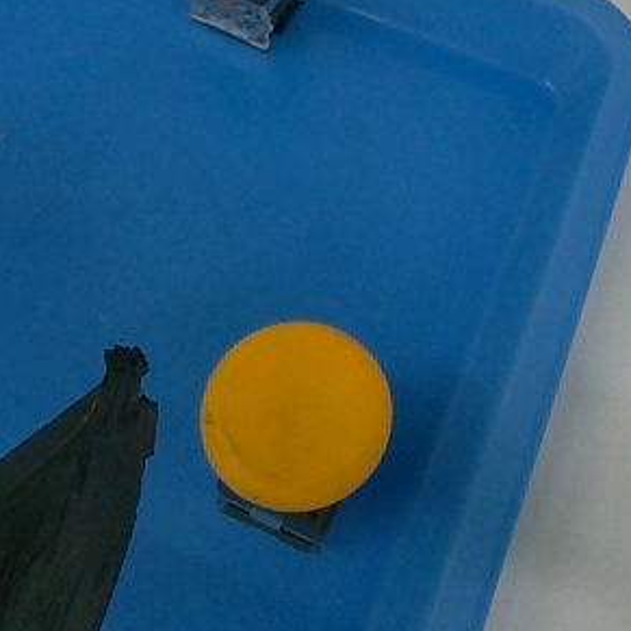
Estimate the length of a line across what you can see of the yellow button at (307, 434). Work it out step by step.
True size ~ 3.8 cm
Edge pixels: (206, 384), (377, 469)
Size in pixels = sqrt((377 - 206)**2 + (469 - 384)**2) = 191 px
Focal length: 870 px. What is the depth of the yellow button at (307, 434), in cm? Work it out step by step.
Depth = focal length * true size / size in pixels = 870 * 3.8 / 191 = 17.3 cm
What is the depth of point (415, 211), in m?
0.283
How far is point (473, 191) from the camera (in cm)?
28.9
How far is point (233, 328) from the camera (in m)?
0.258
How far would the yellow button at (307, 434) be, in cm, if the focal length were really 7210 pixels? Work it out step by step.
Depth = focal length * true size / size in pixels = 7210 * 3.8 / 191 = 143.4 cm
